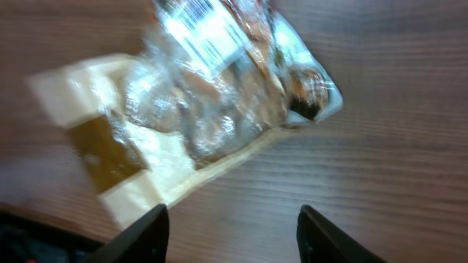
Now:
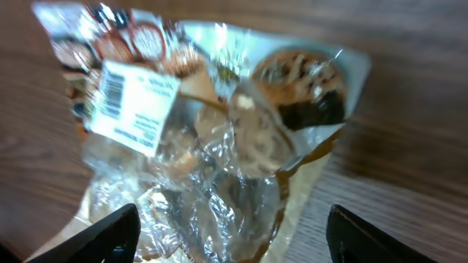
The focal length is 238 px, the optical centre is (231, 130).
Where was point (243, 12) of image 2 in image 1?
out of view
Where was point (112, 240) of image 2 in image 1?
on the gripper
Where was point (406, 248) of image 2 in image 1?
on the gripper
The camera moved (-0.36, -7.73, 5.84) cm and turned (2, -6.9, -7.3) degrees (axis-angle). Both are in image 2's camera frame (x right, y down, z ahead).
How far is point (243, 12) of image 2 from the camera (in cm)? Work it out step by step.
Match in image 1: out of view, so can't triangulate
Depth by eye ~ 11.4 cm
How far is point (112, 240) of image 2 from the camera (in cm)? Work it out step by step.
Match in image 1: it moves with the camera, so can't triangulate
Depth by eye ~ 7.5 cm
